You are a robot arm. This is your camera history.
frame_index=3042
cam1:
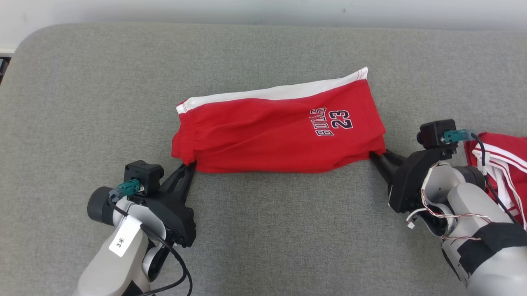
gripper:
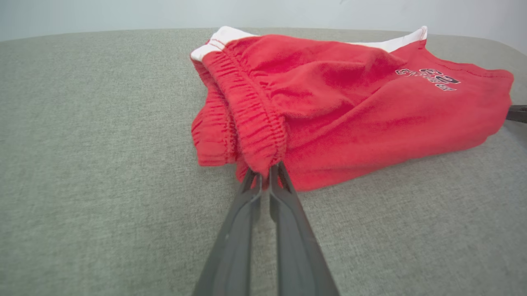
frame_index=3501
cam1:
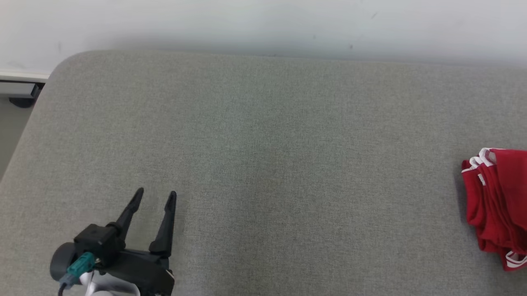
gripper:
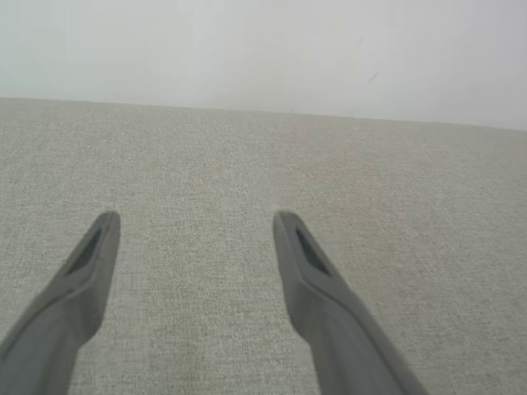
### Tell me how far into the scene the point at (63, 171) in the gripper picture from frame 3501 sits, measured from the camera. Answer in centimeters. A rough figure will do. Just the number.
26

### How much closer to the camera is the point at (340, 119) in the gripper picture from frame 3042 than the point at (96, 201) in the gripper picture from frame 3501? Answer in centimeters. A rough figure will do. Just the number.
12

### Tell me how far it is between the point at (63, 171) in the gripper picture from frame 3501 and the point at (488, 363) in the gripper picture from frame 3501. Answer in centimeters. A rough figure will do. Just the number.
29

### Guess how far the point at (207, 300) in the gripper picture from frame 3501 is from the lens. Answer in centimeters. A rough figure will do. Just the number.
21

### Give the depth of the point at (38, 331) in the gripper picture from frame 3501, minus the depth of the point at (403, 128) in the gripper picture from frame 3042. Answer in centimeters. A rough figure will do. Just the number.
-8

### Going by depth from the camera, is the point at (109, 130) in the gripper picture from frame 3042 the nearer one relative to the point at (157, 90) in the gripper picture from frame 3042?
Yep

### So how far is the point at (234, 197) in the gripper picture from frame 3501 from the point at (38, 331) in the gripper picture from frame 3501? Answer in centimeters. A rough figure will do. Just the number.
21

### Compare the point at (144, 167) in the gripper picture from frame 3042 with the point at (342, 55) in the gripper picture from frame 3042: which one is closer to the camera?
point at (144, 167) in the gripper picture from frame 3042

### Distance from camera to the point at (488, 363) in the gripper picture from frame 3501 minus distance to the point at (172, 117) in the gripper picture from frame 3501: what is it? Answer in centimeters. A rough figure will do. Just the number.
-15

